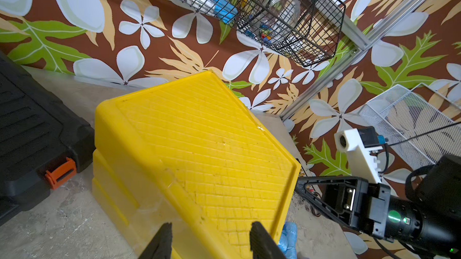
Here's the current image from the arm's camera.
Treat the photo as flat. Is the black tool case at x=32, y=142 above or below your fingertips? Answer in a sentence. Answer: The black tool case at x=32, y=142 appears above the fingertips in the photo.
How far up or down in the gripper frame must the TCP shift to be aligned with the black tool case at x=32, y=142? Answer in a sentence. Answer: It's 2.6 centimetres down in the gripper's frame.
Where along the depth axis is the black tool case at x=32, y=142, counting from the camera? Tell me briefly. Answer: Looks like 23.5 centimetres.
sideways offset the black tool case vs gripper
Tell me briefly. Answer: Just about 24.8 centimetres to the left.
